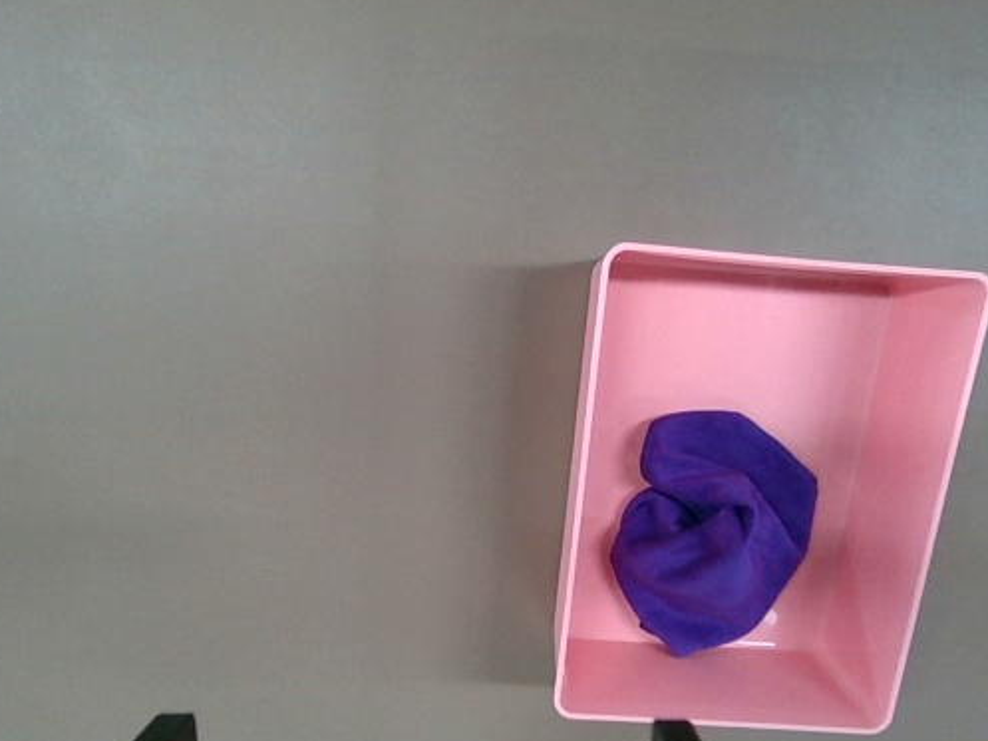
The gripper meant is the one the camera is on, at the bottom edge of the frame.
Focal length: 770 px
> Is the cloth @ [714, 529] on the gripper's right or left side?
Confirmed: right.
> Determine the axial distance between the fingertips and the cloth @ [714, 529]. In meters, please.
Approximately 0.39 meters.
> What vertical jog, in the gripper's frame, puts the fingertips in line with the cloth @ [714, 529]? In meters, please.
Move 0.04 meters down.
